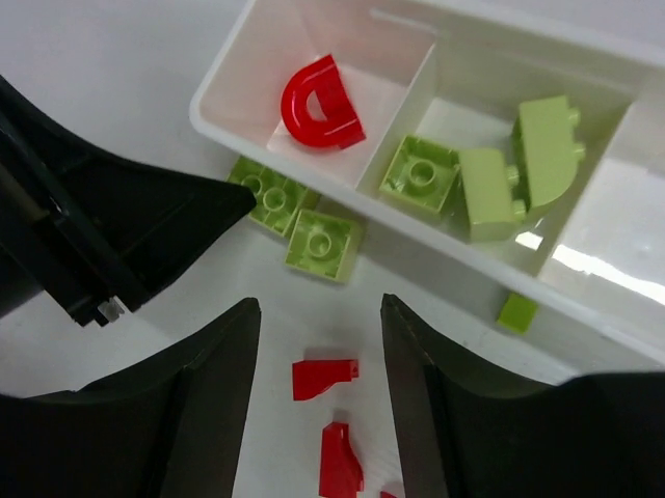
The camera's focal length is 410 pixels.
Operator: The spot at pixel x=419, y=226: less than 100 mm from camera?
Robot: no
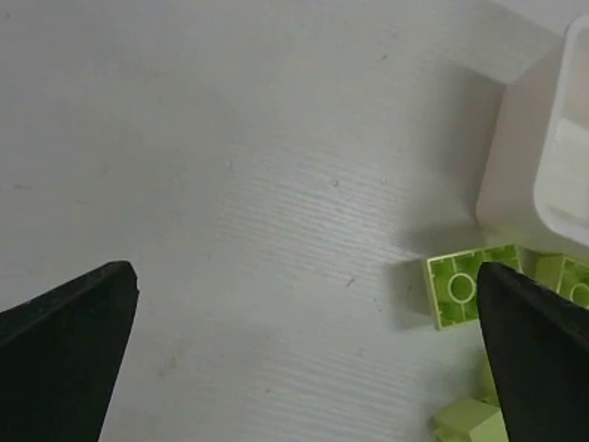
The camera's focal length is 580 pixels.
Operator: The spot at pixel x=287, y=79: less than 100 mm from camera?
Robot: no
